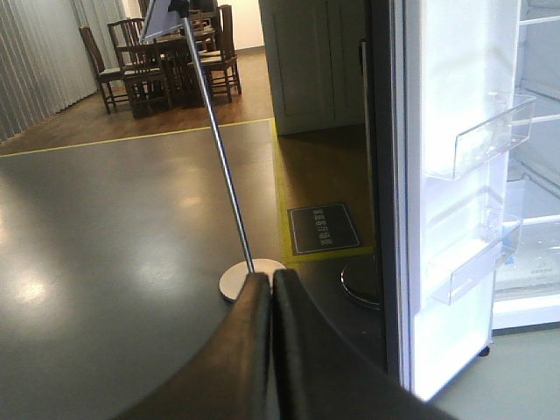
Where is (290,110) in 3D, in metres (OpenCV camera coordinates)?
(0.175, -0.666, 3.564)

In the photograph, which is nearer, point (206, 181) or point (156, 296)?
point (156, 296)

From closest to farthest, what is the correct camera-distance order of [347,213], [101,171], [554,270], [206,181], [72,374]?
[554,270] → [72,374] → [347,213] → [206,181] → [101,171]

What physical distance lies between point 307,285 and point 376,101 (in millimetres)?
1027

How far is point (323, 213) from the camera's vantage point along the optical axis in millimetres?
2159

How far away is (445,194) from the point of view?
34.39 inches

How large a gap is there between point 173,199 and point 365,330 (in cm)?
155.2

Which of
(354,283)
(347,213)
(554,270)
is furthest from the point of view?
(347,213)

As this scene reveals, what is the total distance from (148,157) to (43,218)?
98.0 cm

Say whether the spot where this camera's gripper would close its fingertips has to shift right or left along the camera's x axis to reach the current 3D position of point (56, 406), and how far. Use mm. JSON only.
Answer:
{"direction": "left", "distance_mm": 635}

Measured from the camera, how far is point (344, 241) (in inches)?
74.07

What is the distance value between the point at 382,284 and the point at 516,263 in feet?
1.886

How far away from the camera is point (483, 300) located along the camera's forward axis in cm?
110.9

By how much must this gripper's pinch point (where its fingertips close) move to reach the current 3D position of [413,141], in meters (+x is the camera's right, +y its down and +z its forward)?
(0.246, -0.116, 0.623)

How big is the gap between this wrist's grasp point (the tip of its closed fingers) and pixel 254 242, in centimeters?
188.7

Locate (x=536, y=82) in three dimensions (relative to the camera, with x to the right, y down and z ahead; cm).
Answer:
(83.1, -33.9, 135.6)

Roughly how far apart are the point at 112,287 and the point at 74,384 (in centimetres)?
51.2

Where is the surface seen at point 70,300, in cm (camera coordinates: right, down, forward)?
(-81.8, 44.8, 179.2)

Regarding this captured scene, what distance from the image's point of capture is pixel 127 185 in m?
2.927

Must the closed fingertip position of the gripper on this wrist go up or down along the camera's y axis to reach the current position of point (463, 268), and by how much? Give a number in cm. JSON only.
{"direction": "down", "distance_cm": 13.1}

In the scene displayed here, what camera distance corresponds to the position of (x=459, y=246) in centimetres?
96.0

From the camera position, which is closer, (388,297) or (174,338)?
(388,297)

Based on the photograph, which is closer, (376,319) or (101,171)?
(376,319)

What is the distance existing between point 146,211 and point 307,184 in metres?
0.943

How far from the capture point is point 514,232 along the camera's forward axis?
1.065m

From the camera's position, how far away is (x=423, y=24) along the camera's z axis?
0.668 meters

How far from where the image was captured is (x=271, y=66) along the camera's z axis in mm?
3387
